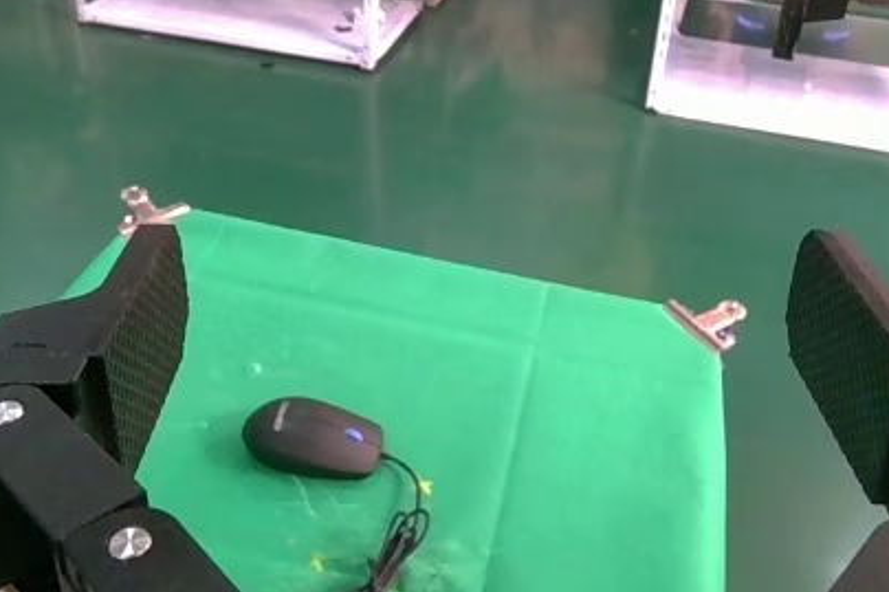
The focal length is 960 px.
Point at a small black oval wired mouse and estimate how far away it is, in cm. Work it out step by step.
Position in the image: (306, 439)
Opposite edges: (306, 473), (320, 402)
Apparent span = √((320 − 306)² + (473 − 402)²) = 72 px
Real span ≈ 5.0 cm
Distance = focal length × real span ÷ apparent span = 960 × 5.0 ÷ 72 = 66.7 cm
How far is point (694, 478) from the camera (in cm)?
70.5
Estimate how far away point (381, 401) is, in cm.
75.7
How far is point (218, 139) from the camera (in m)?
2.283
